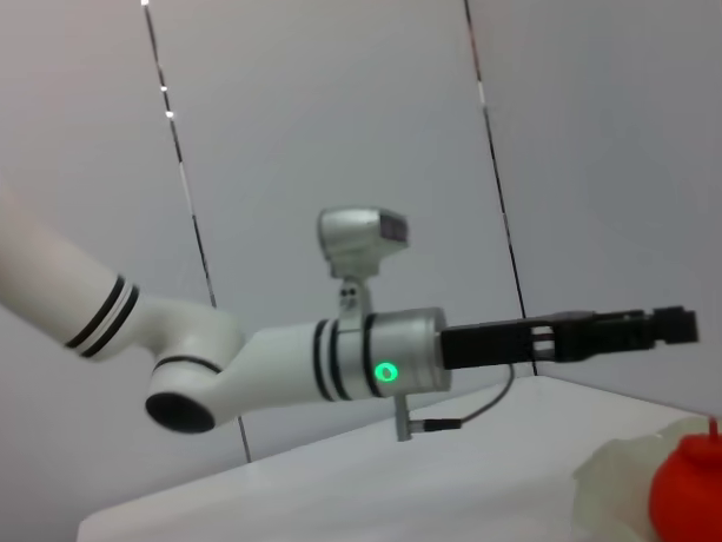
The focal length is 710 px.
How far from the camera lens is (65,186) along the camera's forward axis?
31.83 inches

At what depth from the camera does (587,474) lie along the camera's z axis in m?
0.493

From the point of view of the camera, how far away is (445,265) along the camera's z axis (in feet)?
3.096

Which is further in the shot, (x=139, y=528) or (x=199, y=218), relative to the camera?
(x=199, y=218)

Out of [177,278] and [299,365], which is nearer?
[299,365]

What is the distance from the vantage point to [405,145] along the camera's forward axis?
3.016 feet

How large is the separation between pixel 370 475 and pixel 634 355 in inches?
12.50

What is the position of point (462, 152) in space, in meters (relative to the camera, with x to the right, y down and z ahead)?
(0.134, -0.157, 0.941)

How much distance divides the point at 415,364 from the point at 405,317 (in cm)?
3.4

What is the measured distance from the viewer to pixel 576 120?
0.776 m

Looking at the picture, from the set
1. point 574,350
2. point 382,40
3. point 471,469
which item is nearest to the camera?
point 574,350

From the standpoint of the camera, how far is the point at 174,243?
0.845 metres

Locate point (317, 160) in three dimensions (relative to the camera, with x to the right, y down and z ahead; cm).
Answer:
(-5.4, -13.7, 88.8)

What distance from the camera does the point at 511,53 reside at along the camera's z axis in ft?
2.814

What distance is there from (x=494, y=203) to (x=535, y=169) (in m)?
0.102

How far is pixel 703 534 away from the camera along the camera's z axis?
1.405 ft

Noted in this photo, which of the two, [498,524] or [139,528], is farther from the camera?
[139,528]

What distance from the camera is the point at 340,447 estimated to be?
0.838m

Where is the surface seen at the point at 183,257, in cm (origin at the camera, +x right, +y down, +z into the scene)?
(-21.0, -1.6, 84.9)

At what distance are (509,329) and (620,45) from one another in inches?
14.32

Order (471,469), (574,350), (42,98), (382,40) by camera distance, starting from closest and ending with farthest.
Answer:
(574,350) → (471,469) → (42,98) → (382,40)

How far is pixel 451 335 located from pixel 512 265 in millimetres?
511

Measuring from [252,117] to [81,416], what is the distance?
15.68 inches
